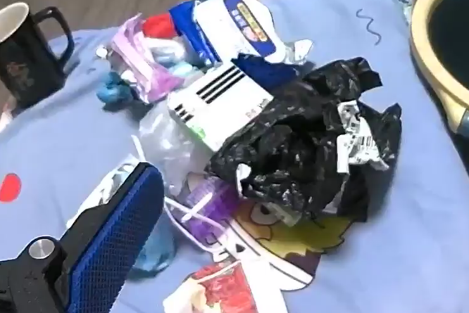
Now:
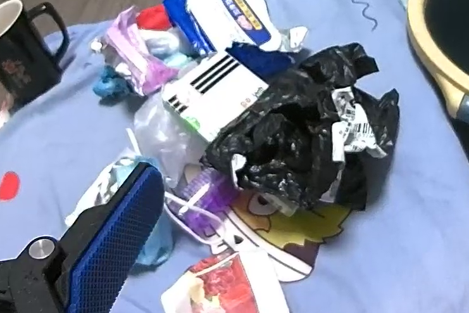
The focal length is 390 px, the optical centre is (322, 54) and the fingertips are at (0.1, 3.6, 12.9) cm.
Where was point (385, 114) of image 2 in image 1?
[388, 127]
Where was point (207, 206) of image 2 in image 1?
[210, 214]
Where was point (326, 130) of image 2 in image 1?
[331, 142]
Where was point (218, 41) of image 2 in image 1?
[223, 52]
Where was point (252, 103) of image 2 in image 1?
[257, 114]
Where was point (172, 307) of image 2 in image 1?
out of view
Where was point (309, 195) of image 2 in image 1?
[312, 205]
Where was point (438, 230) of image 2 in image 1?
[437, 242]
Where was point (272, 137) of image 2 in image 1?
[277, 148]
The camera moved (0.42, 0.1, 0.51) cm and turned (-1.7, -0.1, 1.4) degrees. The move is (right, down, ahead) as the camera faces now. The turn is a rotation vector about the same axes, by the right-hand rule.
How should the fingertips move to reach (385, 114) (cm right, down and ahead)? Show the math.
Same point in image 1: (388, 127)
Lens distortion: small
Corrected for the turn = (388, 127) rotated by (1.7, 0.1, -1.4) degrees = (390, 113)
Parallax in x = 390 - 385 = 5 px, too small to triangulate
Estimated depth ≈ 29.2 cm
Right of the camera = (x - centre x) · depth / focal length = (385 - 322) · 29.2 / 390 = 4.7 cm
Down from the camera = (y - centre y) · depth / focal length = (114 - 54) · 29.2 / 390 = 4.5 cm
Offset = (right, down, depth) - fingertips = (4.7, 4.5, 29.2) - (0.1, 3.6, 12.9) = (4.6, 0.9, 16.3) cm
Between the fingers? no
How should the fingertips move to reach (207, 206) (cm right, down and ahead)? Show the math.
Same point in image 1: (210, 214)
Lens distortion: too large to triangulate
Estimated depth ≈ 26.2 cm
Right of the camera ≈ -8.4 cm
Down from the camera ≈ 11.1 cm
Offset = (right, down, depth) - fingertips = (-8.4, 11.1, 26.2) - (0.1, 3.6, 12.9) = (-8.5, 7.5, 13.3) cm
Between the fingers? no
